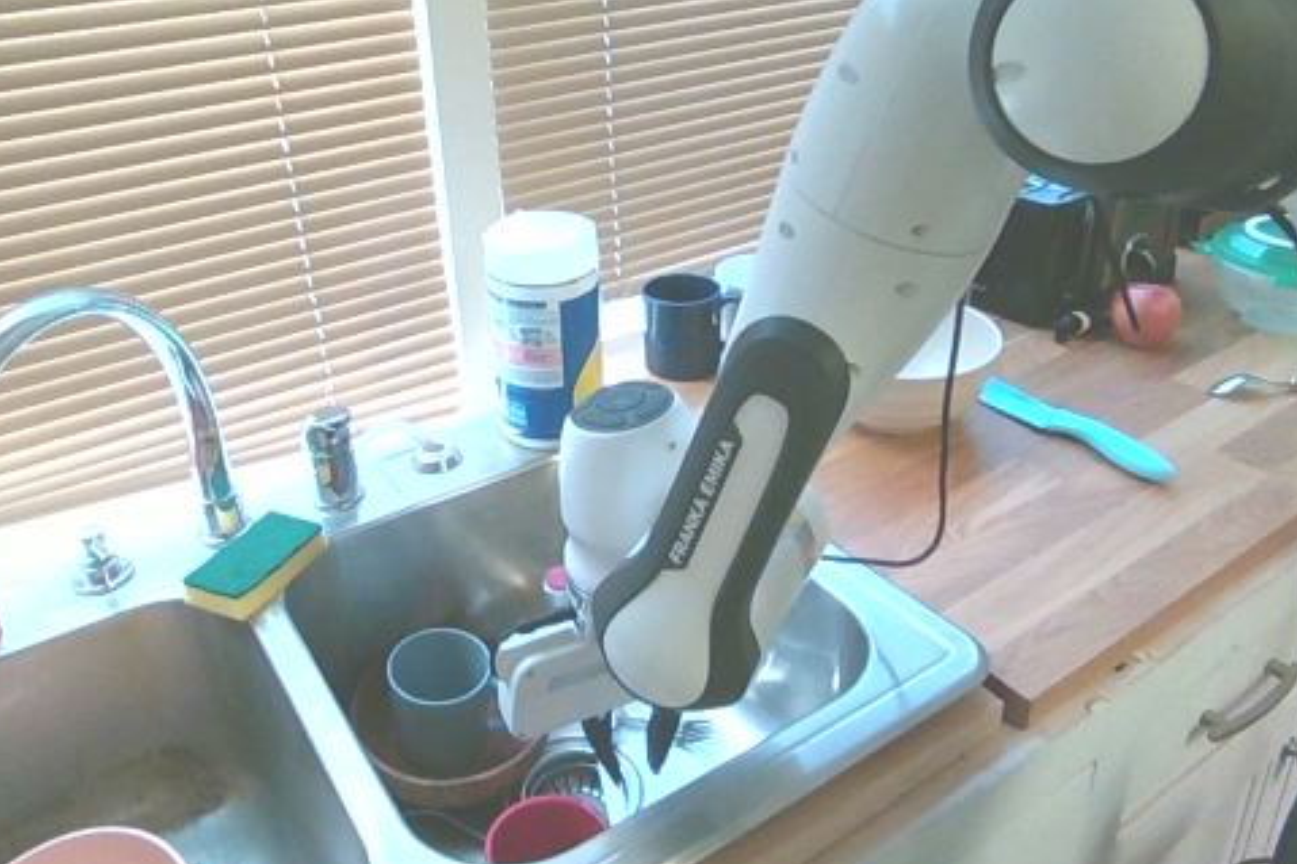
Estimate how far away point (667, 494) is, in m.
0.677
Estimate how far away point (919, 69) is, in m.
0.463
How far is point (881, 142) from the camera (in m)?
0.480
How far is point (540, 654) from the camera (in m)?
0.732
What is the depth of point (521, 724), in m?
0.746
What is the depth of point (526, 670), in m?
0.729
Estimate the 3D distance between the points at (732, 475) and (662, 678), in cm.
13.1
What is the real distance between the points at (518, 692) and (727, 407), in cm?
31.9
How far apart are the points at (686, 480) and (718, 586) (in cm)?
5.9
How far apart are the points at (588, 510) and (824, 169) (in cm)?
28.7
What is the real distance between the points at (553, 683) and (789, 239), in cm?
39.1
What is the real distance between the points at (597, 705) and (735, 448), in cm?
32.8
